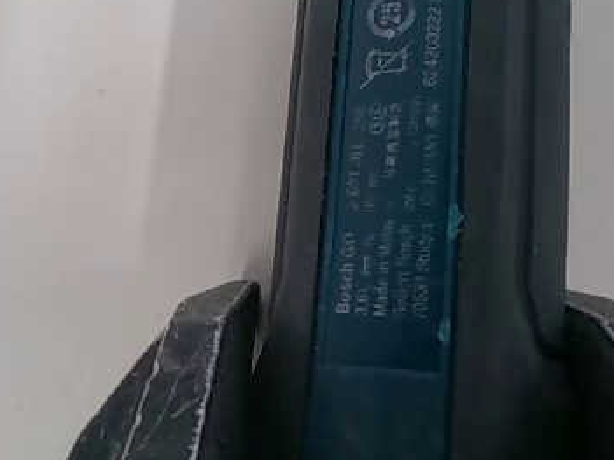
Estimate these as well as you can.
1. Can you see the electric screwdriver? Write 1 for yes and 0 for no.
1
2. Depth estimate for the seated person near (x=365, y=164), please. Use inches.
no seated person in this image
